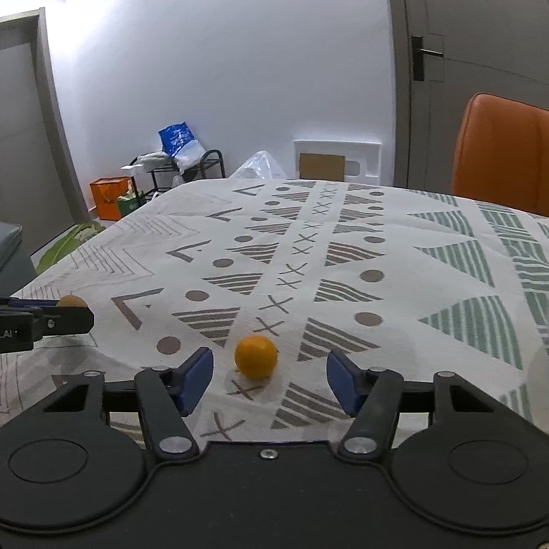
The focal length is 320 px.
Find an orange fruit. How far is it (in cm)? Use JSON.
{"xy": [256, 355], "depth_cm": 17.0}
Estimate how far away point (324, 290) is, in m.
0.230
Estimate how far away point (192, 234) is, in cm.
33.8
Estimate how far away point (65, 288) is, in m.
0.273
